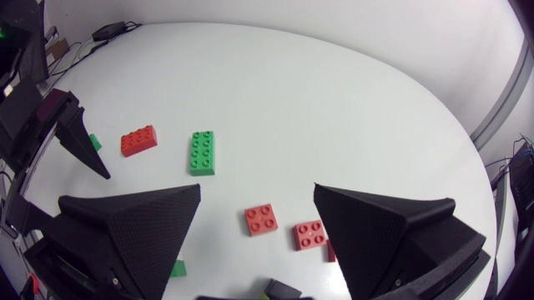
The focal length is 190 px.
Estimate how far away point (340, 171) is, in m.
0.26
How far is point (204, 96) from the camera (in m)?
0.35
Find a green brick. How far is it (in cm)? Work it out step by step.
Position in the image: (203, 145)
Endpoints: (189, 153), (214, 153)
Apparent size = 214 − 189 = 25 px
True size ≈ 3.4 cm
Depth = focal length × true size ÷ apparent size = 190 × 3.4 ÷ 25 = 25.8 cm
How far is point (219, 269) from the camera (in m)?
0.18
